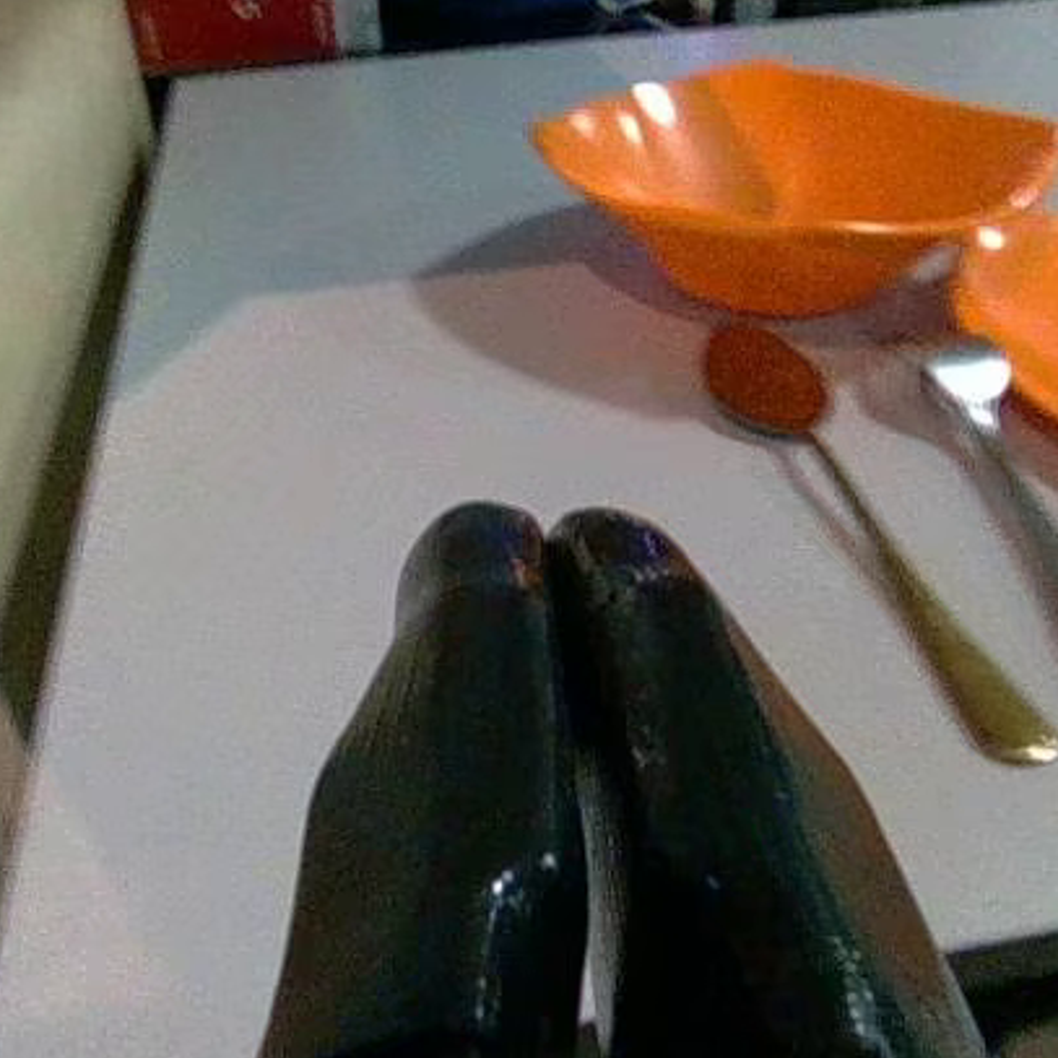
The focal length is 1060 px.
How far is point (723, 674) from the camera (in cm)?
7.0
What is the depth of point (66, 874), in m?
0.227
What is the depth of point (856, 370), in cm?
36.3
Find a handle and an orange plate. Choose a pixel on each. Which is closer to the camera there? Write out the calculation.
Handle: pixel (999, 716), depth ≈ 23.9 cm
Orange plate: pixel (786, 191), depth ≈ 45.9 cm
Comparison: 23.9 < 45.9
Closer: handle
